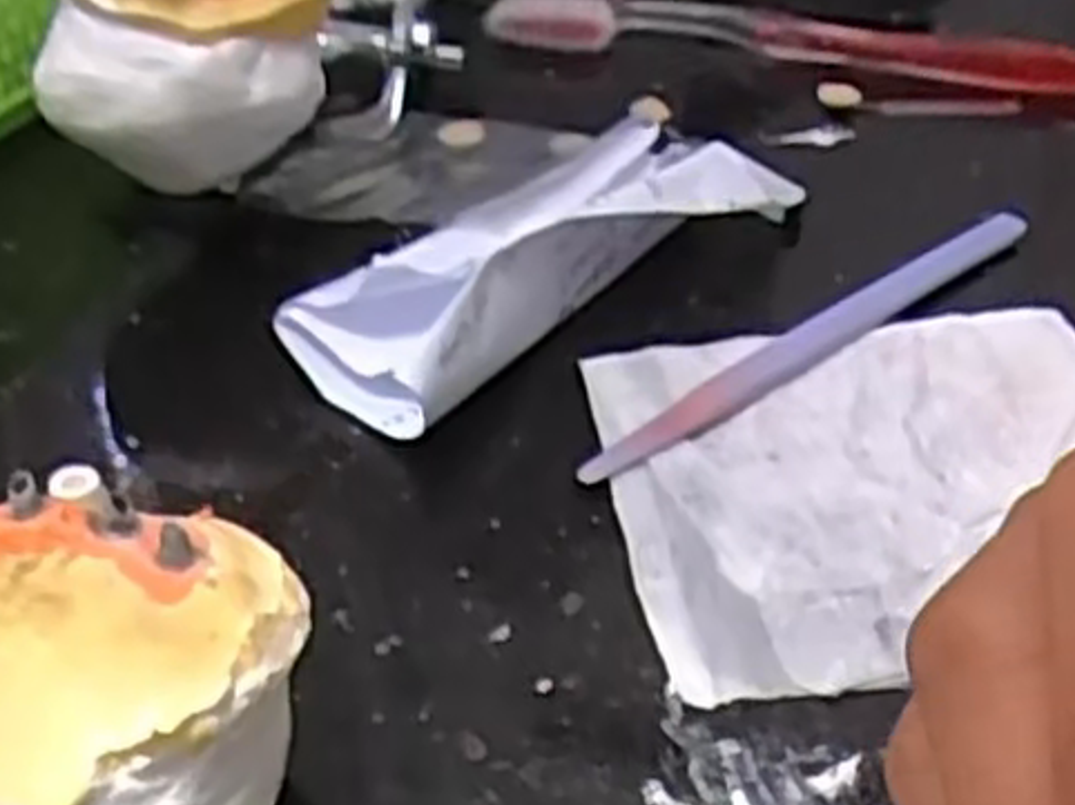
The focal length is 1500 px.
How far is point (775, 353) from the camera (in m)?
0.316
